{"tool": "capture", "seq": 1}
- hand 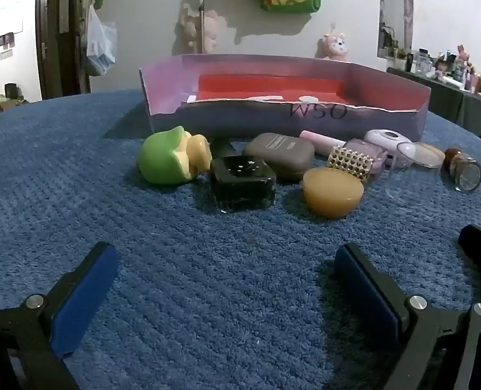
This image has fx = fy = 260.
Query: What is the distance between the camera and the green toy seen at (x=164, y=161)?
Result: 15.4 cm
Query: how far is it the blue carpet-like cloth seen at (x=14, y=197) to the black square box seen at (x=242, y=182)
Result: 16.8 cm
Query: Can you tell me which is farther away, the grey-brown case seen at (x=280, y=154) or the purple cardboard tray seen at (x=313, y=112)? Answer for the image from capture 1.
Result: the purple cardboard tray
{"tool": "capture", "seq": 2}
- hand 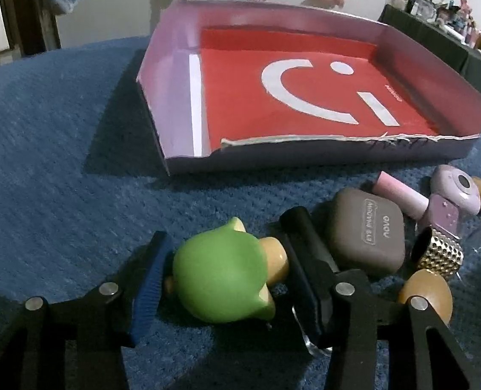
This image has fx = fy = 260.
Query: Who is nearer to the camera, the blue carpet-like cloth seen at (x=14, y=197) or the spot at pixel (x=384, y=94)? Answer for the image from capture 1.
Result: the blue carpet-like cloth seen at (x=14, y=197)
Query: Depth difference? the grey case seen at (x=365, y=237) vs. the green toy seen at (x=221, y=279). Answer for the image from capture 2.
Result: 3.3 cm
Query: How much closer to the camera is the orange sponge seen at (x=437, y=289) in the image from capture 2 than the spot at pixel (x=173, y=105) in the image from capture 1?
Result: 23.7 cm
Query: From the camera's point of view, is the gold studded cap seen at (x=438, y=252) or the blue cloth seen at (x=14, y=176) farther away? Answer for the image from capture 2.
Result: the blue cloth
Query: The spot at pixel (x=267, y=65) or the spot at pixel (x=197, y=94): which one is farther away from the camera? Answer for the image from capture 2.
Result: the spot at pixel (x=267, y=65)
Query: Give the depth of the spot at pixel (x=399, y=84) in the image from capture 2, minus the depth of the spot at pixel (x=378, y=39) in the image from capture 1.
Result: -97.1 cm
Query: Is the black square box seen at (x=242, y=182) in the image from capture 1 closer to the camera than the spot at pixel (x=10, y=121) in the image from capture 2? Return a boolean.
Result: true
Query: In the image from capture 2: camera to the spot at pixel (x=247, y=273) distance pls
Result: 9.3 cm
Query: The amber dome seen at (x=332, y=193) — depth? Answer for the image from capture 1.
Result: 13.9 cm
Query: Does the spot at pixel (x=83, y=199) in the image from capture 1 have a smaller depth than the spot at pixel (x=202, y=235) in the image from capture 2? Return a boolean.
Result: false
